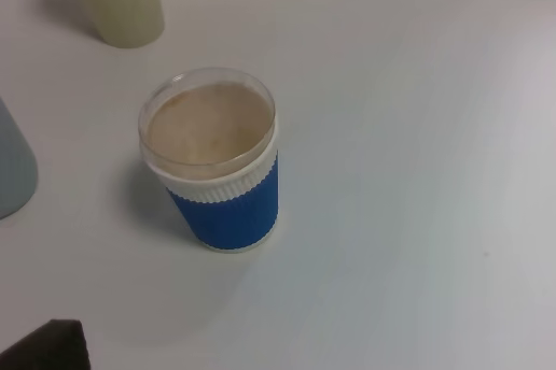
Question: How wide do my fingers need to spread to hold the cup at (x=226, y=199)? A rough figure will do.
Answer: 69 millimetres.

